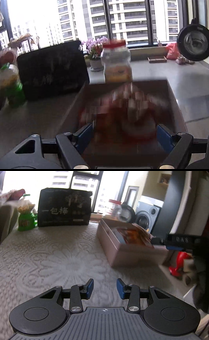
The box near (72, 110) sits 27.7 cm from the camera.
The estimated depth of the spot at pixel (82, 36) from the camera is 253.3 cm.
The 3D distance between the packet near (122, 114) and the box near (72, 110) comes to 10.6 cm.
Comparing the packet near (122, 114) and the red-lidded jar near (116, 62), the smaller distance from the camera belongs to the packet.
